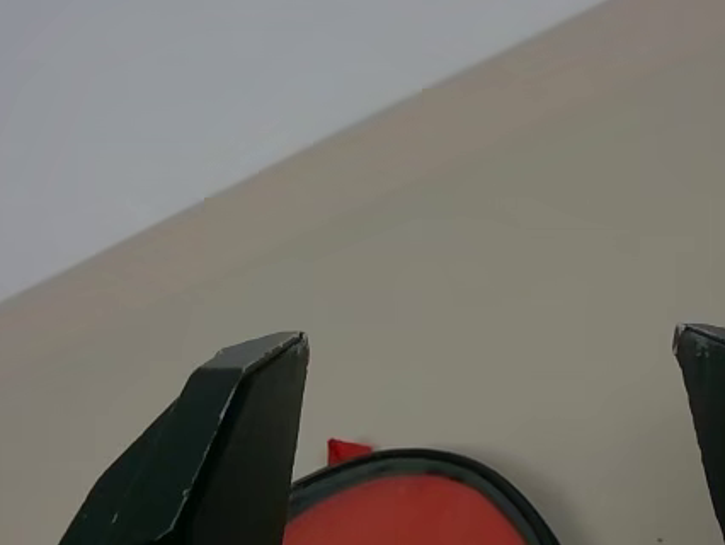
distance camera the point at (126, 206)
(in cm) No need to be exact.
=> 69cm.
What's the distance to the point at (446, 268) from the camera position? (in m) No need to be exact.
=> Close to 0.35m.
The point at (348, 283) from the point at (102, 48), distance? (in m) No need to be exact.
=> It comes to 0.36m.
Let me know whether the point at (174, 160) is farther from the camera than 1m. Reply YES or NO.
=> NO
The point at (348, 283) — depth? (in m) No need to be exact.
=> The depth is 0.39m.
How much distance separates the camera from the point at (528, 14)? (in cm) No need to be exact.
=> 58cm or so.
